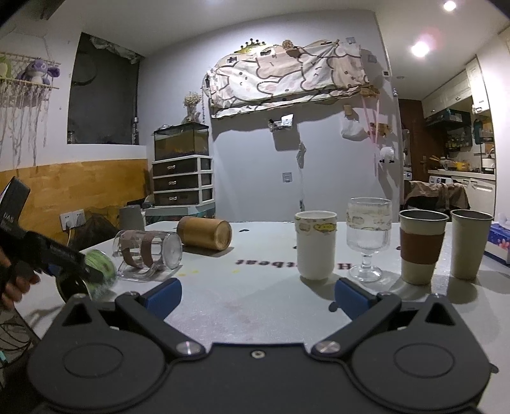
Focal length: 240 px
the white paper cup located at (316, 227) longest dimension:
10.8 centimeters.
the white paper cup located at (316, 227) breadth:
5.8 centimeters.
the white paper cup located at (316, 227) range from camera:
32.9 centimeters.
camera-to-tan cup located at (422, 227) distance:
27.0 centimeters.
